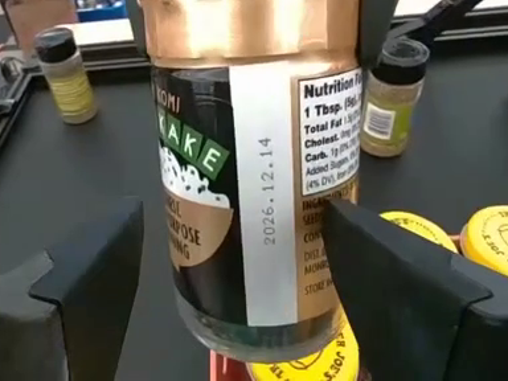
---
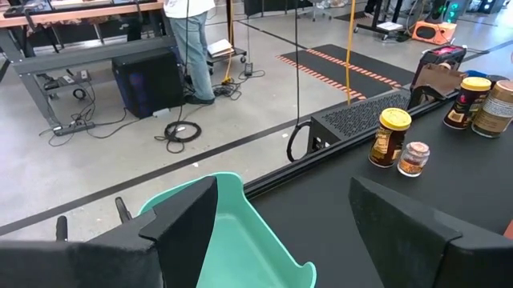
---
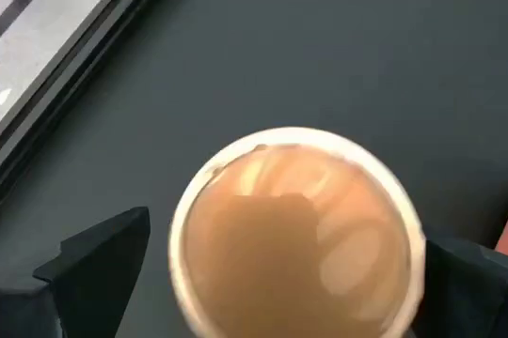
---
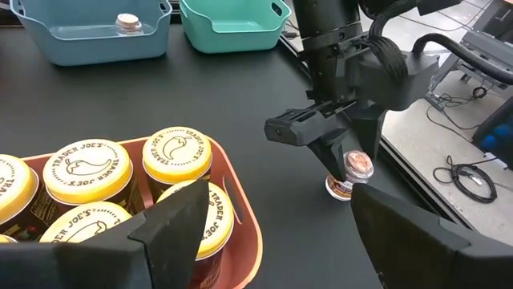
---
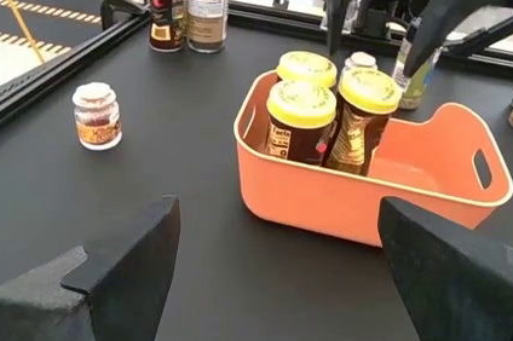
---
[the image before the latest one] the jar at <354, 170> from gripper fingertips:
21 centimeters.
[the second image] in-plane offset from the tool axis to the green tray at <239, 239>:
Left: 4 centimeters; down: 20 centimeters.
